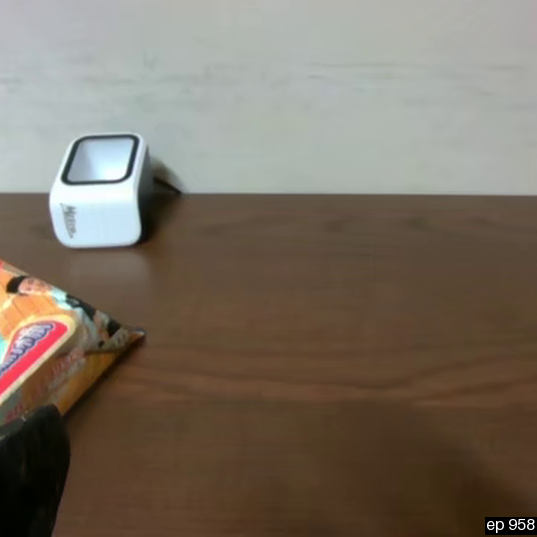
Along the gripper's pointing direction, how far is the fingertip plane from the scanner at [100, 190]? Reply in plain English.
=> The gripper's remaining advance to be level with the scanner at [100, 190] is 38.1 centimetres.
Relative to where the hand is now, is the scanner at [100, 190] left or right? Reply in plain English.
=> Compared with the jaws, the scanner at [100, 190] is off to the left.
